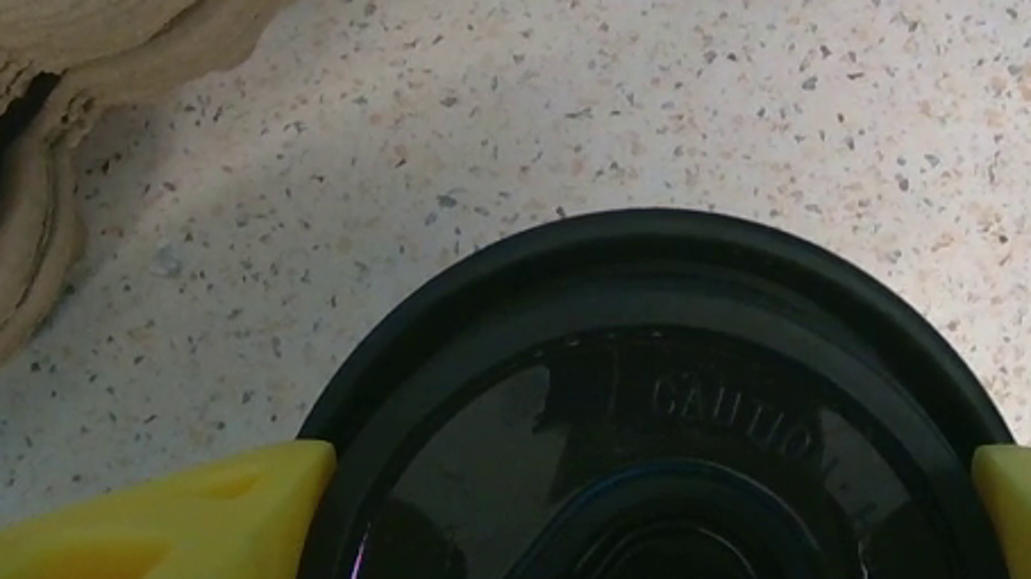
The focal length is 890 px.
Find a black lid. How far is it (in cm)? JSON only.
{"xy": [652, 446], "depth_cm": 8.5}
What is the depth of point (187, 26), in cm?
17.8
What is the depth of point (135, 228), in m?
0.23
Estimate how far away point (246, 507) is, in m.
0.08
